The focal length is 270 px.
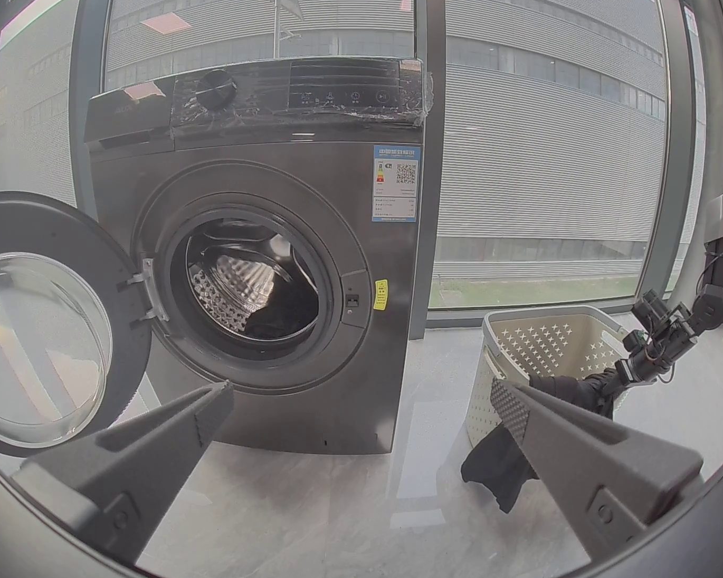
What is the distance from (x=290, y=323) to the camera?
2.178 ft

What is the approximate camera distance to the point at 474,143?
34.77 inches

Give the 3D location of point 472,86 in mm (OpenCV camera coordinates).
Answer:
(413, -719, 786)

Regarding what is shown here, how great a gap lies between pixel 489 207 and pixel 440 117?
1.376 feet

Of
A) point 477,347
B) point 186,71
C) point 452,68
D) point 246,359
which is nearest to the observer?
point 186,71

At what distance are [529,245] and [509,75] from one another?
0.71 m

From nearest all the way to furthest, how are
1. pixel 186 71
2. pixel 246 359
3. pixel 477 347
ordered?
pixel 186 71
pixel 246 359
pixel 477 347

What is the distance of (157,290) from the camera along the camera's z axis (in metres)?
0.45

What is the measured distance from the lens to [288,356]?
1.690 feet

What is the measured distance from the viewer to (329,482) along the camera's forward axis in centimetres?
60.3

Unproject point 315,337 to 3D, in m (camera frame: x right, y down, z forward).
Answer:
(-0.082, 0.089, 0.496)

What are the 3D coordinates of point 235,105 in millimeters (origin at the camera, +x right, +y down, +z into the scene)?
(-177, -250, 307)

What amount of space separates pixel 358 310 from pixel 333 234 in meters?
0.14

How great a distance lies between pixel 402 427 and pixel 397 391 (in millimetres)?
282

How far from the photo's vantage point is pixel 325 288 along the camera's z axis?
452 mm

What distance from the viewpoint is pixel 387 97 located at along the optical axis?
1.018ft

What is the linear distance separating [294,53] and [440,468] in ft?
4.54

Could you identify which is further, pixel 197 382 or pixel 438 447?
pixel 438 447

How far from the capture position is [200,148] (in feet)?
1.10

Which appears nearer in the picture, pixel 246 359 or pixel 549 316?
pixel 246 359

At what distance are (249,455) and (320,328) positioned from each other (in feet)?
1.50

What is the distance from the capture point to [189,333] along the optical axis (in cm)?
49.6
